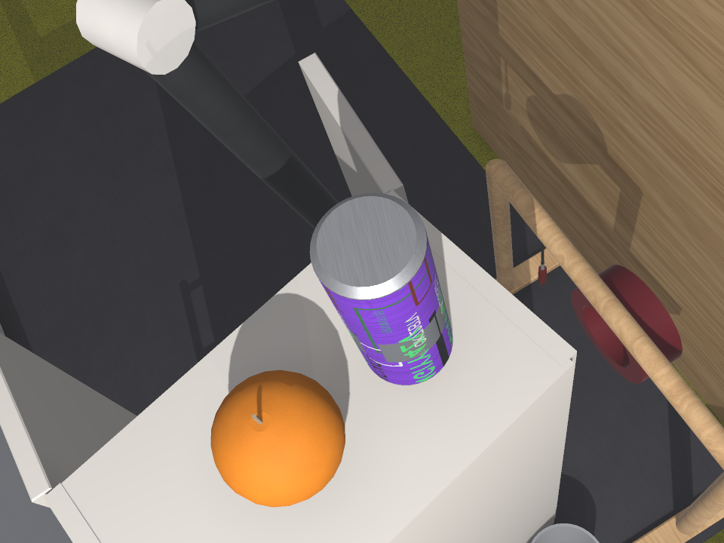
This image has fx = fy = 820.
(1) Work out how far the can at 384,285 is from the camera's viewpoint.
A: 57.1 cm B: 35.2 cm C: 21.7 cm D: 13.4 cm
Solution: B
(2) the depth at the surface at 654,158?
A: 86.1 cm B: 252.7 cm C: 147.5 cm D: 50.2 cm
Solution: C
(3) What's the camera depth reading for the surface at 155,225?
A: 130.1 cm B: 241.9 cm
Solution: A
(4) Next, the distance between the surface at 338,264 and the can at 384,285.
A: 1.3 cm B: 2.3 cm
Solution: B
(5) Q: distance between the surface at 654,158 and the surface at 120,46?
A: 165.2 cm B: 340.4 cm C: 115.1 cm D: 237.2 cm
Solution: C
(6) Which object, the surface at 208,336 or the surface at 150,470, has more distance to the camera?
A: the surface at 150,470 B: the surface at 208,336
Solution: B
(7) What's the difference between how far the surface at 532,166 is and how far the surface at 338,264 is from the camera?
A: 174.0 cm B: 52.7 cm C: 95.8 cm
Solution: A
